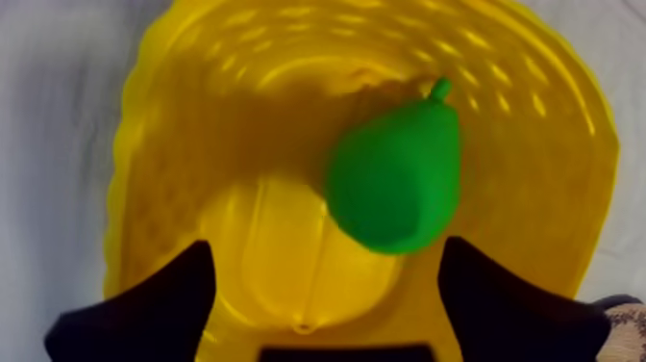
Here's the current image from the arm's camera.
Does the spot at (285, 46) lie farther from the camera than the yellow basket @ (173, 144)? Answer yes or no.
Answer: Yes
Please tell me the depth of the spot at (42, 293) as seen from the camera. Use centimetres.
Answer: 20.8 cm
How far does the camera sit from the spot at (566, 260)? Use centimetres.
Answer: 13.7 cm
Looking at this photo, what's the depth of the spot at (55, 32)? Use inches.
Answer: 6.7 in
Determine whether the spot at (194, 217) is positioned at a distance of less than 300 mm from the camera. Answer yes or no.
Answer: Yes
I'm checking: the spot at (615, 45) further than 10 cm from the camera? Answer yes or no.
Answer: Yes
